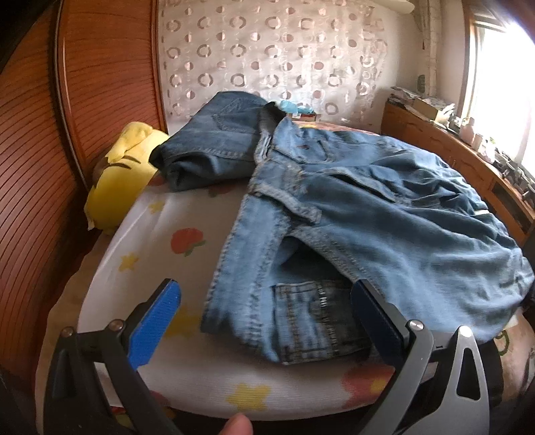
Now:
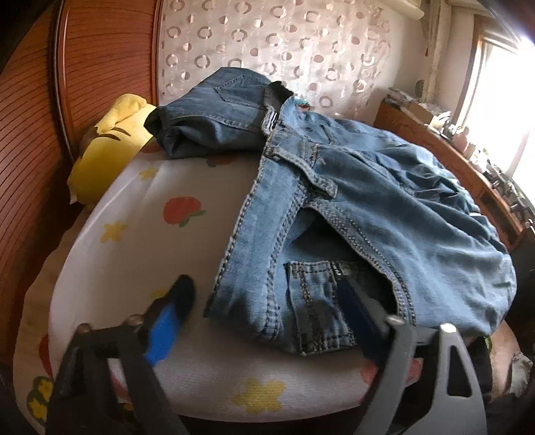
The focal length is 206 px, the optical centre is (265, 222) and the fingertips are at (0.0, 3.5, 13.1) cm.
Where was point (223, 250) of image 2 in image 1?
[210, 281]
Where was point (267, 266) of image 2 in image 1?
[250, 291]
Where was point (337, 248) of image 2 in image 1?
[325, 268]
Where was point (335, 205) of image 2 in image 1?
[318, 230]
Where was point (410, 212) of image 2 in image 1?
[399, 226]
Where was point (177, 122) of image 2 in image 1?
[177, 158]
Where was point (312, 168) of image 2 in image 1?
[295, 197]
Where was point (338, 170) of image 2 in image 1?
[321, 196]
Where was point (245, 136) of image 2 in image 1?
[240, 166]
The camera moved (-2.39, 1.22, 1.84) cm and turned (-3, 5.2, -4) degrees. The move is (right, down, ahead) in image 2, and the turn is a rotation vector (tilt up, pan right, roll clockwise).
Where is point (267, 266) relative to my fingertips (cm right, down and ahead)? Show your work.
Match in image 1: (250, 291)
Lens distortion: small
With the camera's turn undone = (250, 291) rotated by (3, -5.2, 4) degrees = (227, 278)
Disparity in x = 227 − 267 = -40 px
Pixels from centre = 227 − 265 = -38 px
Depth = (focal length × move right − pixels from centre × move ahead) ÷ disparity = (206 × (-2.39) − (-38) × 1.84) ÷ (-40) = (-492.34 − (-69.92)) ÷ (-40) = -422.42 ÷ (-40) = 10.6 cm
Right of the camera = (x − centre x) × depth ÷ focal length = (267 − 265) × 10.6 ÷ 206 = 0.1 cm
Down from the camera = (y − centre y) × depth ÷ focal length = (266 − 222) × 10.6 ÷ 206 = 2.3 cm
From the fingertips = (right, down, depth) − fingertips = (0.1, 2.3, 10.6) − (0.0, 3.5, 13.1) = (0.1, -1.2, -2.5) cm
Would the fingertips close on that exact spot? maybe
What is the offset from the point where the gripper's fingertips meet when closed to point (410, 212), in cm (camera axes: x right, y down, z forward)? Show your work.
Match in image 1: (399, 226)
Lens distortion: too large to triangulate
Estimated depth ≈ 15.9 cm
Right of the camera ≈ 13.6 cm
Down from the camera ≈ -0.9 cm
From the fingertips = (right, down, depth) − fingertips = (13.6, -0.9, 15.9) − (0.0, 3.5, 13.1) = (13.6, -4.4, 2.8) cm
Would the fingertips close on that exact spot? no
